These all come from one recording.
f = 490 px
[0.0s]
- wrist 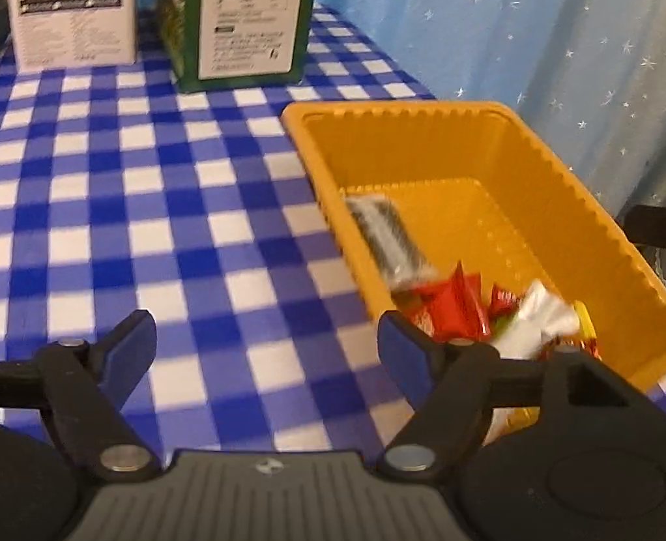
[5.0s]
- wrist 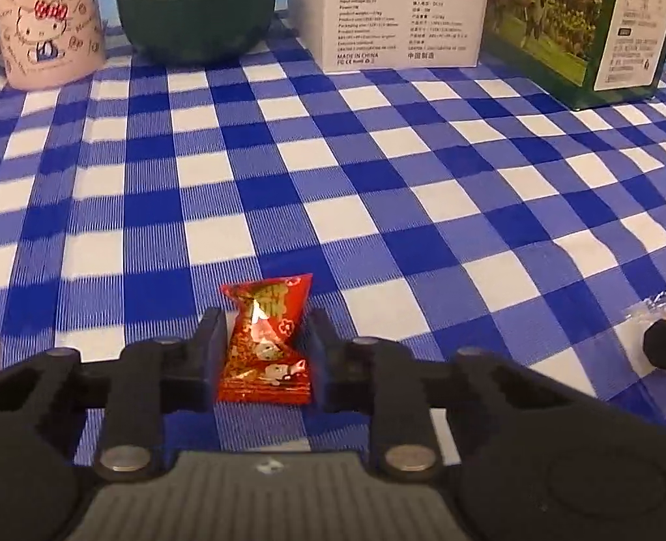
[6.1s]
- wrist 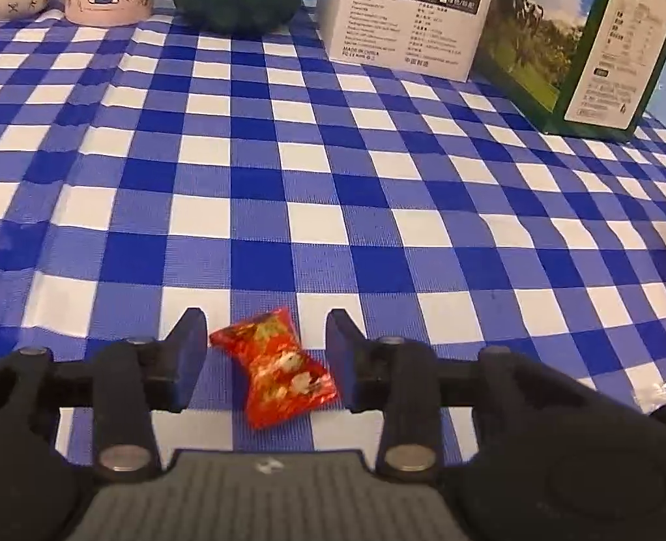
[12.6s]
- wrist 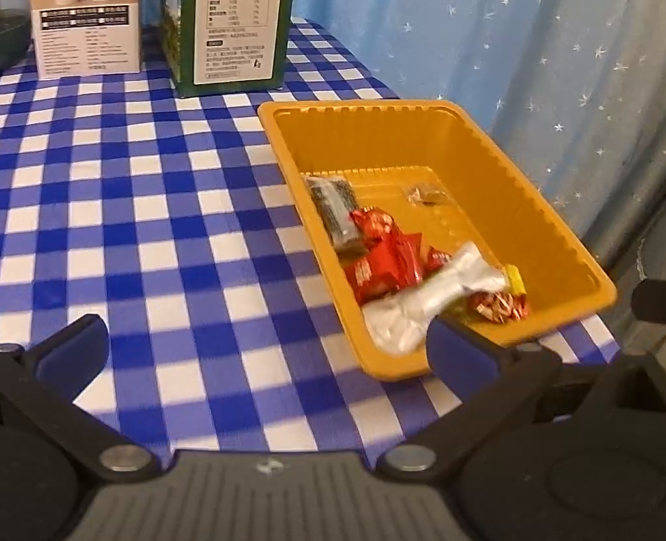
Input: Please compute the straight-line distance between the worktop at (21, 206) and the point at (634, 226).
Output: That's roughly 54.2 inches.
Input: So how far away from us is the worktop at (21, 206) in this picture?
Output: Close to 13.5 inches.
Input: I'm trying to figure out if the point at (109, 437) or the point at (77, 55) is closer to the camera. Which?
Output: The point at (109, 437) is the nearer one.
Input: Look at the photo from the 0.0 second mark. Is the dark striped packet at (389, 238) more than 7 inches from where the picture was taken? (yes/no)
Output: Yes.
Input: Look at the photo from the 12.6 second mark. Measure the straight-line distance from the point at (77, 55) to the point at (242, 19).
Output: Approximately 8.3 inches.
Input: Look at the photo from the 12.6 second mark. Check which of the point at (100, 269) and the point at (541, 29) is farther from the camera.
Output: It would be the point at (541, 29).
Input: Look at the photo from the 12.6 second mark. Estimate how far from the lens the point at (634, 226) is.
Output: 45.9 inches from the camera.
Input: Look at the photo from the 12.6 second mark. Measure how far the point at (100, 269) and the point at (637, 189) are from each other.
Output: I'd say 49.7 inches.
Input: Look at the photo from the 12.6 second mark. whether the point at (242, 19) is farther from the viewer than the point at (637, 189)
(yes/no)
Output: No.
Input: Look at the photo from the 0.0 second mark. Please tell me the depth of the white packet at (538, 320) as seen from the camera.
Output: It's 10.8 inches away.
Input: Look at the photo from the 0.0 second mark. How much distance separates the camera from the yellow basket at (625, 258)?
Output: 11.7 inches, roughly.
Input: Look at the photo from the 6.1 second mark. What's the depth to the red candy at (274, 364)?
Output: Roughly 6.3 inches.
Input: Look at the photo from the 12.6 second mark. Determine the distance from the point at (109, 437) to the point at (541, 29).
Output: They're about 41.3 inches apart.
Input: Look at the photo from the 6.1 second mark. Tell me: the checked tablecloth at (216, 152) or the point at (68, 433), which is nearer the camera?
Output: the point at (68, 433)
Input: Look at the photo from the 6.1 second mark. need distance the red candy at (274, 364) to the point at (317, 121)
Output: Around 7.5 inches.
